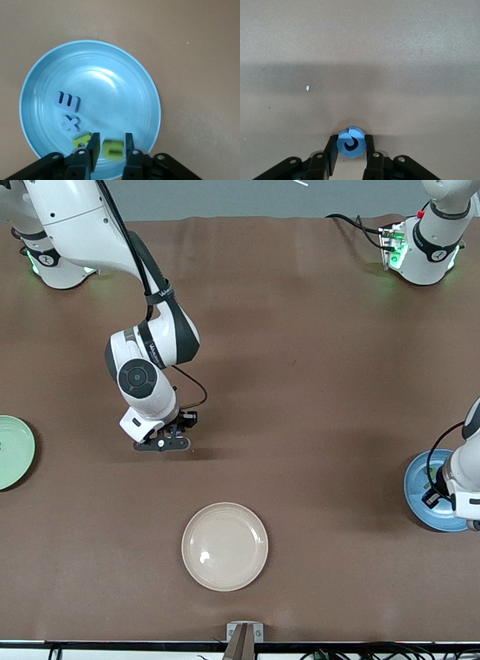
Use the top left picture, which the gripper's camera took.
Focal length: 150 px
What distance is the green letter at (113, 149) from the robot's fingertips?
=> 0.3 in away.
